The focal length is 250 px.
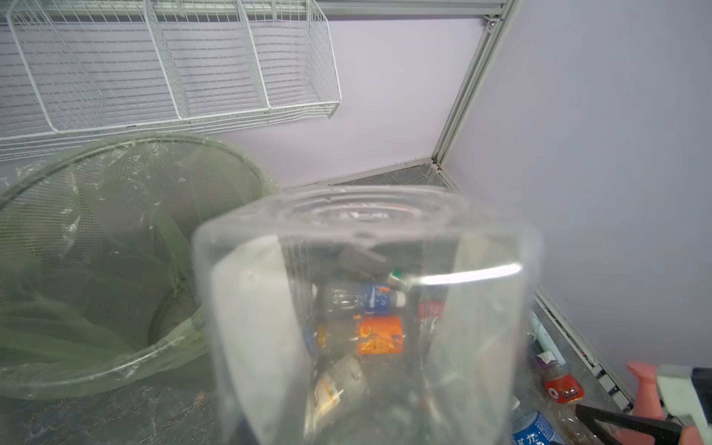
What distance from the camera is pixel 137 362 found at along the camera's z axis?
0.604ft

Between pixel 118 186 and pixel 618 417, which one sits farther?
pixel 118 186

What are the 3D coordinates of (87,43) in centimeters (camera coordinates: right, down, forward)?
(-37.6, -22.5, 34.4)

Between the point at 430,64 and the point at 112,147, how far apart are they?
62.3 centimetres

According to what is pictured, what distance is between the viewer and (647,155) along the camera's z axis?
0.431 m

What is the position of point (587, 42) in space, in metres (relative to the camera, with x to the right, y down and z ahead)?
(0.420, -0.304, 0.462)

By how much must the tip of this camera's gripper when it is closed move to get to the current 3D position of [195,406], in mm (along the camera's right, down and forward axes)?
(-260, 225, 300)

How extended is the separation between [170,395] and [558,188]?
0.834 meters

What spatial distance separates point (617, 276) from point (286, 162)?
0.762 meters

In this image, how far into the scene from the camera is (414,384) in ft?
0.547

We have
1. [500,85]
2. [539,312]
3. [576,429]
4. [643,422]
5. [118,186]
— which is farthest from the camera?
[500,85]

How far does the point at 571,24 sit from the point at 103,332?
87.5 cm

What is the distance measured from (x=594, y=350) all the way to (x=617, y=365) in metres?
0.040

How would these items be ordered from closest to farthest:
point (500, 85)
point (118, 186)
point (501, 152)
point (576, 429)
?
point (118, 186) < point (576, 429) < point (500, 85) < point (501, 152)

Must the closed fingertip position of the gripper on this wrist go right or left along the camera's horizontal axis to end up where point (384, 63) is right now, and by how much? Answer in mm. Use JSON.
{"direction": "right", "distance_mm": 54}

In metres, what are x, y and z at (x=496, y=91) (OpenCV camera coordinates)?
(0.347, -0.304, 0.640)

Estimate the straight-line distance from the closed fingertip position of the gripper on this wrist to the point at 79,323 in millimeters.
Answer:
372

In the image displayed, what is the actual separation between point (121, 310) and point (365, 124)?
585 mm

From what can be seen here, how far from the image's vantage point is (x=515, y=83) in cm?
59.3

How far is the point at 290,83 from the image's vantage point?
1.652 feet

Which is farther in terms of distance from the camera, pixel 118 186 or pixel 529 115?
pixel 529 115

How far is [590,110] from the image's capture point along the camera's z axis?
48.2 cm

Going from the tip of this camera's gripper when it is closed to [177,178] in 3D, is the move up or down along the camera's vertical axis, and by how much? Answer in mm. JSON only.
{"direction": "up", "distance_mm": 104}

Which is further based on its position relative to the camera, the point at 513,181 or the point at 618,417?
the point at 513,181

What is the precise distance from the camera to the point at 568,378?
438 mm

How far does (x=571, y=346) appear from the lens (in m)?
0.527

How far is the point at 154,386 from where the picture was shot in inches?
15.73
